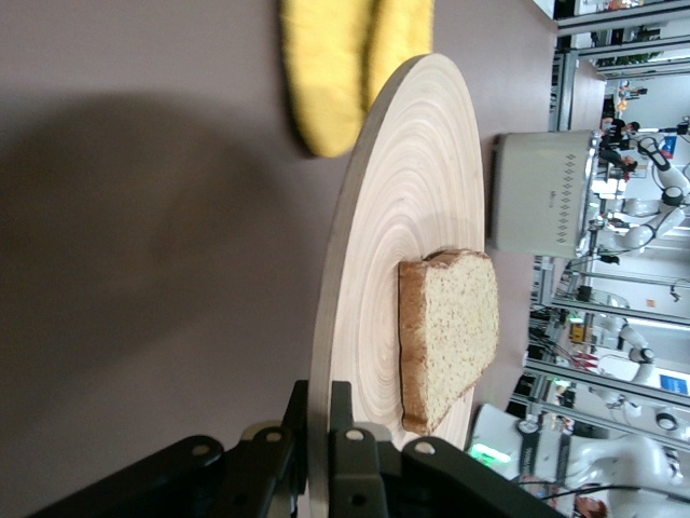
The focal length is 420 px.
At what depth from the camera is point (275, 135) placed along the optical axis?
1.038 feet

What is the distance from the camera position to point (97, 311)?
0.220 m

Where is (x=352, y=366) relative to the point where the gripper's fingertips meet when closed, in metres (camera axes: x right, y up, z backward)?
(0.012, 0.014, -0.034)

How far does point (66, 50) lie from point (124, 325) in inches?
5.53

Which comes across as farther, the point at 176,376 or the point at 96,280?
the point at 176,376

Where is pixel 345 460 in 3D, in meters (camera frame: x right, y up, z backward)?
(-0.001, -0.050, -0.105)

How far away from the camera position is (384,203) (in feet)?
0.693

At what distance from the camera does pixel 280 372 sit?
359 millimetres

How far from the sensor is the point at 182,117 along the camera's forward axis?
0.816 feet

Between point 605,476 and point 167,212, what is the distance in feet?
3.318

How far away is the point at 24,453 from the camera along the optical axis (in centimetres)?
19.9

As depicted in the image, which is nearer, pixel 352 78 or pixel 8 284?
pixel 8 284

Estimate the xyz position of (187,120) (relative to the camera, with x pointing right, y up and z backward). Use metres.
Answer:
(-0.097, 0.086, -0.251)

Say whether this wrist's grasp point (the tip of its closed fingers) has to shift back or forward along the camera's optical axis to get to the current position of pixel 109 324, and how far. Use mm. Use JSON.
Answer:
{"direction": "forward", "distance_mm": 62}

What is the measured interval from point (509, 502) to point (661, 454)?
3.428 feet

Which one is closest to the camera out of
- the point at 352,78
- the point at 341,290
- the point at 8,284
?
the point at 341,290

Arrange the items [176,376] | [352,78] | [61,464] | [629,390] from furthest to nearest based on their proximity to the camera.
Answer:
[629,390] → [352,78] → [176,376] → [61,464]

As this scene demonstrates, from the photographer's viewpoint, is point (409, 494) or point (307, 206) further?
point (307, 206)

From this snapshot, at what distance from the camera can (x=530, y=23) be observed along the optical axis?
1002 millimetres

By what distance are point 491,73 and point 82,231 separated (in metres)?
0.765

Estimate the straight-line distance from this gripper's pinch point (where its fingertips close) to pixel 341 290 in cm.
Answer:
6.4

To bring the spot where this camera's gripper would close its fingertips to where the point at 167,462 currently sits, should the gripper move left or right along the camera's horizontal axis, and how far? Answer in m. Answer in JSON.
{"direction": "left", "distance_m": 0.035}

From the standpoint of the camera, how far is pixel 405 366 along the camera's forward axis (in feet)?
0.825

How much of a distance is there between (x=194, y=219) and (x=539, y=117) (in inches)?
49.08

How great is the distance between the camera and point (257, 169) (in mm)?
306

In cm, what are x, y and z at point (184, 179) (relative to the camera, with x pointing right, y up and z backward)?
(-10.0, 5.1, -25.5)

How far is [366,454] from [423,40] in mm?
455
